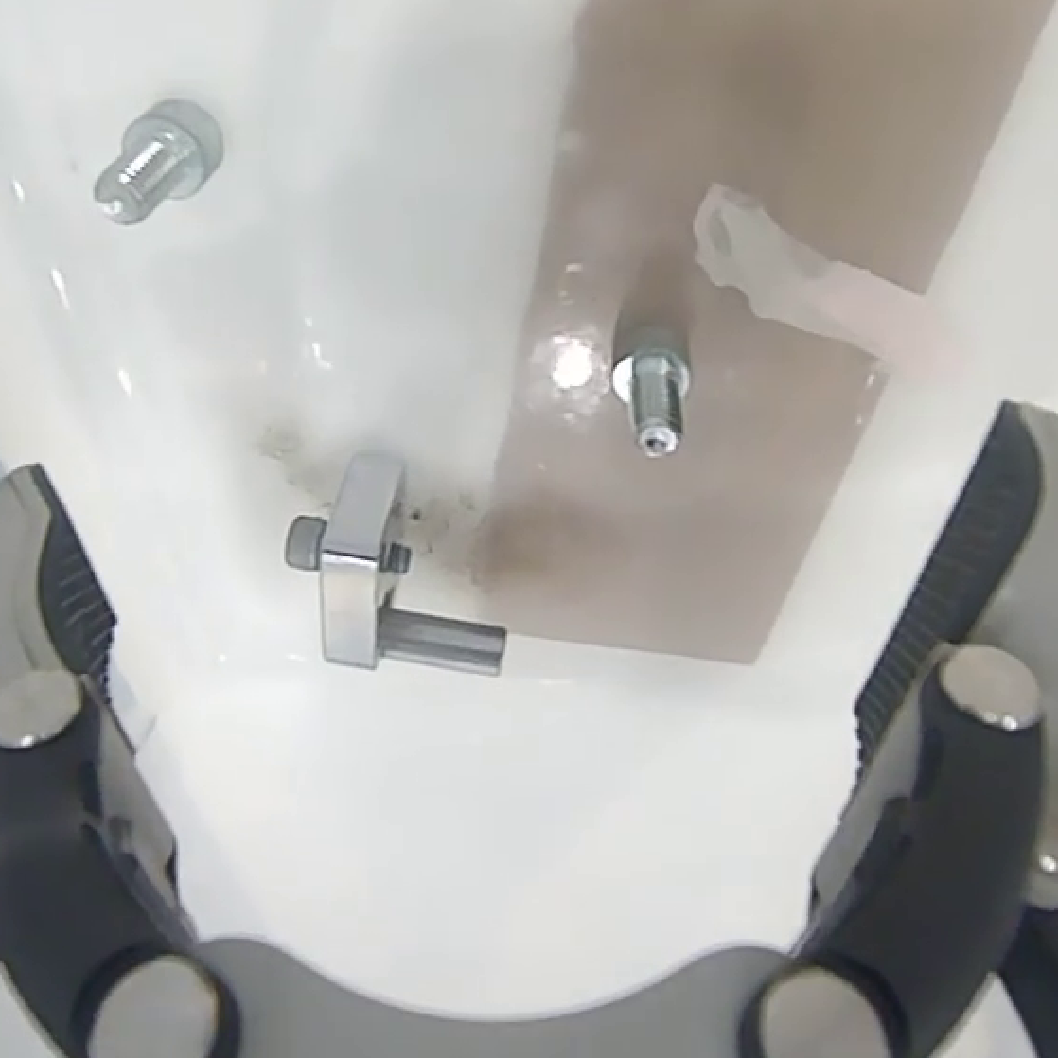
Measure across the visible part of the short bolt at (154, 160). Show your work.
Real span ≈ 1.2 cm
Edges: (124, 130), (190, 196)
Apparent span = √((190 − 124)² + (196 − 130)²) = 93 px
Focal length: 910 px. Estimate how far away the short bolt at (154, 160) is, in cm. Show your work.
Distance from the camera = focal length × real span / apparent span = 910 × 1.2 / 93 = 11.7 cm
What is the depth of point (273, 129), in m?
0.13
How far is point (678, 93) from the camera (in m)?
0.12
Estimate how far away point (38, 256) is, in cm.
14.6
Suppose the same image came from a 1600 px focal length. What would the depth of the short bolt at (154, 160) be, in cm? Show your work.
Distance from the camera = focal length × real span / apparent span = 1600 × 1.2 / 93 = 20.6 cm
